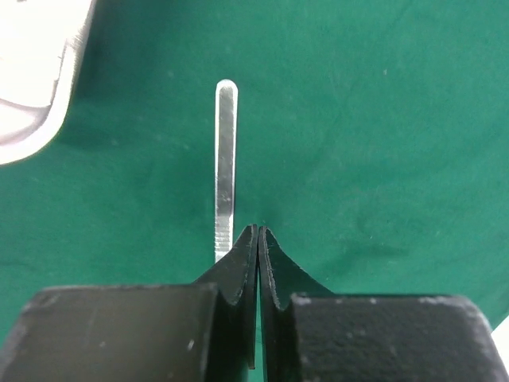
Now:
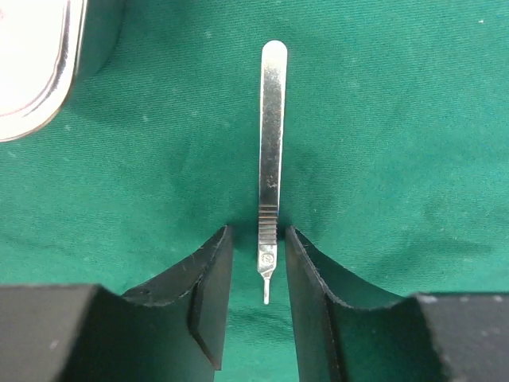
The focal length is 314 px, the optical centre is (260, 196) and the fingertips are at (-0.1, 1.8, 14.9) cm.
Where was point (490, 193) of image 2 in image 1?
[407, 206]
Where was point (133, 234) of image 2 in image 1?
[96, 250]
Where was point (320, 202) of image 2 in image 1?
[268, 215]
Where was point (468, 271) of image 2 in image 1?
[392, 271]
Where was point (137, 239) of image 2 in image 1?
[101, 255]
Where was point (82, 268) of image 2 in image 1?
[45, 282]
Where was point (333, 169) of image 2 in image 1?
[278, 186]
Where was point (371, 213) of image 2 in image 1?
[312, 224]
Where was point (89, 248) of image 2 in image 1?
[52, 264]
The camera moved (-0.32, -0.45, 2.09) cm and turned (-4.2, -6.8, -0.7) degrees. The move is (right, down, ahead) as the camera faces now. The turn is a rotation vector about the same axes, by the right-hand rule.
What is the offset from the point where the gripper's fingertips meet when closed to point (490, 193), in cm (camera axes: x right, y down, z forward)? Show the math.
Same point in image 1: (407, 206)
Lens distortion: small
With the camera's turn undone = (407, 206) rotated by (4.2, 6.8, 0.7) degrees = (455, 185)
Shift in x = 455 - 490 = -35 px
Pixels from centre = 455 - 260 = 195 px
Depth = (focal length * move right - pixels from centre * move ahead) / shift = (314 * (-0.32) - 195 * 2.09) / (-35) = (-100.48 - 407.55) / (-35) = -508.03 / (-35) = 14.5 cm
Right of the camera ≈ 10.8 cm
Down from the camera ≈ -0.1 cm
Offset = (right, down, depth) - fingertips = (10.8, -0.1, 14.5) - (-0.1, 1.8, 14.9) = (10.9, -1.9, -0.4) cm
Between the fingers? no
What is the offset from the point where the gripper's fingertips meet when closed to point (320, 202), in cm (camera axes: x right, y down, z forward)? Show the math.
Same point in image 1: (268, 215)
Lens distortion: small
With the camera's turn undone = (268, 215) rotated by (4.2, 6.8, 0.7) degrees = (305, 192)
Shift in x = 305 - 320 = -15 px
Pixels from centre = 305 - 260 = 45 px
Depth = (focal length * move right - pixels from centre * move ahead) / shift = (314 * (-0.32) - 45 * 2.09) / (-15) = (-100.48 - 94.05) / (-15) = -194.53 / (-15) = 13.0 cm
Right of the camera = (x - centre x) * depth / focal length = (320 - 260) * 13.0 / 314 = 2.5 cm
Down from the camera = (y - centre y) * depth / focal length = (202 - 196) * 13.0 / 314 = 0.2 cm
Offset = (right, down, depth) - fingertips = (2.5, 0.2, 13.0) - (-0.1, 1.8, 14.9) = (2.6, -1.6, -1.9) cm
Between the fingers? no
